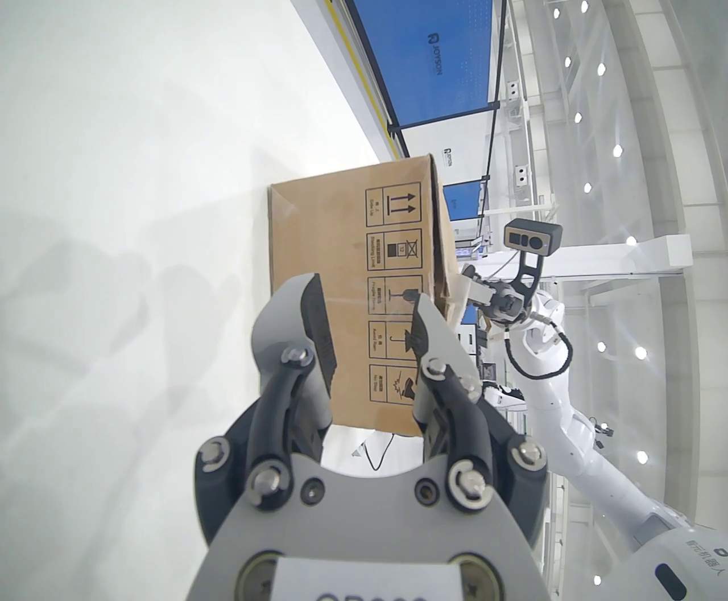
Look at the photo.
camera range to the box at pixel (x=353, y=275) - 24 cm
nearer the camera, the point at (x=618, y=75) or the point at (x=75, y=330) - the point at (x=75, y=330)
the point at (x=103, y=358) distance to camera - 14 cm
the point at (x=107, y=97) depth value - 14 cm
